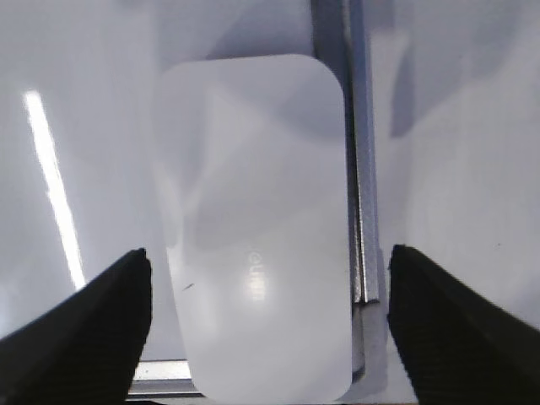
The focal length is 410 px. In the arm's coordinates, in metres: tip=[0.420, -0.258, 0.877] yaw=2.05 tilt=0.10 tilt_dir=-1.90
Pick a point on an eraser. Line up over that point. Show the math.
Eraser: at (253, 227)
Going straight down, the gripper lands at: (270, 247)
Error right in the image ≈ -0.006 m
Error up in the image ≈ 0.006 m
Image right, in the arm's axes = (cos(yaw), sin(yaw)) = (cos(2.05), sin(2.05)) = (-0.461, 0.887)
Image up, in the arm's axes = (-sin(yaw), cos(yaw)) = (-0.887, -0.461)
Move = error right × image right + error up × image up = -0.006 × (-0.461, 0.887) + 0.006 × (-0.887, -0.461) = (-0.003, -0.008) m
New position = tip + move = (0.420, -0.258) + (-0.003, -0.008) = (0.417, -0.266) m
Distance to move = √((-0.003)² + (-0.008)²) = 0.009 m
Already lined up (within 0.02 m)? 0.009 < 0.02, so yes
